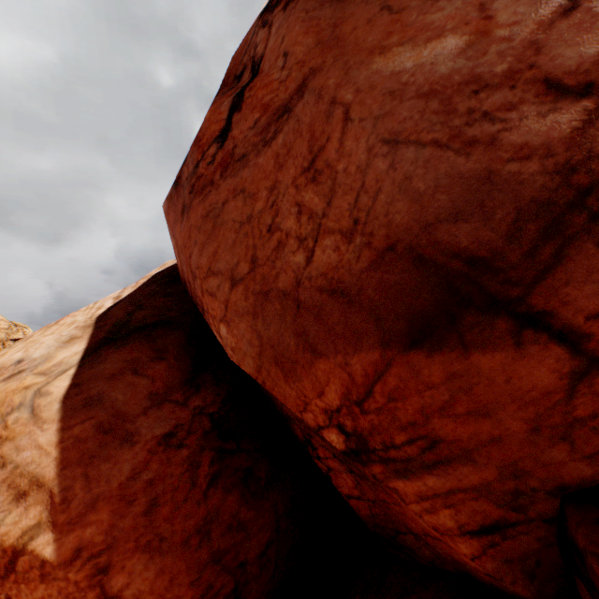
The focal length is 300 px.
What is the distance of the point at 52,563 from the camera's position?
212 inches

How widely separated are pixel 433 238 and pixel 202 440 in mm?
6251

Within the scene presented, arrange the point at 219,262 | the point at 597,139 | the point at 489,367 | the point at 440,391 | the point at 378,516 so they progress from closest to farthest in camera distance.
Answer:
1. the point at 597,139
2. the point at 489,367
3. the point at 440,391
4. the point at 219,262
5. the point at 378,516

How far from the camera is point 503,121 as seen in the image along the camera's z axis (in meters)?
3.13

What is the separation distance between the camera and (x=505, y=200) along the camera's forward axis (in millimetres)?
3039

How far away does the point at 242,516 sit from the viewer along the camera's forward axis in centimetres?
656

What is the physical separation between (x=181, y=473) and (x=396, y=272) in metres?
5.85

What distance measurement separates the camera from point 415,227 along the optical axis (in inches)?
144

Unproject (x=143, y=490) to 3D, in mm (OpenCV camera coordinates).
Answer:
(-3012, 3700, 5789)

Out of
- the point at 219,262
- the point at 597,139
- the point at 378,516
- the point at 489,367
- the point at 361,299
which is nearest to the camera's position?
the point at 597,139

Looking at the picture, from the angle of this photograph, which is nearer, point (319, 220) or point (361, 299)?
point (361, 299)

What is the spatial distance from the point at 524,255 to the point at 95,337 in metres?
8.45

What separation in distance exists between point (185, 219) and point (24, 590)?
303 inches

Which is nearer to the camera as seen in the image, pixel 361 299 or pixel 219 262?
pixel 361 299

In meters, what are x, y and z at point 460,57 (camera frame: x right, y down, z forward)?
(1.90, -2.87, 3.55)

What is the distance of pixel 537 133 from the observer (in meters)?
2.94

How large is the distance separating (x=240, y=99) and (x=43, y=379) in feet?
23.6

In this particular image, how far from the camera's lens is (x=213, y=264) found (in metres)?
6.00

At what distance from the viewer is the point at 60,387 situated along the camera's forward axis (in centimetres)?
624

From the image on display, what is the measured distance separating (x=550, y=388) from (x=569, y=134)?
2611mm

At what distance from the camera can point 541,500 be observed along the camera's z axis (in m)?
3.97

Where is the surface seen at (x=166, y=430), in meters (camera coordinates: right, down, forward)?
(-2.80, 2.74, 6.28)

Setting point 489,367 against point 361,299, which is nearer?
point 489,367
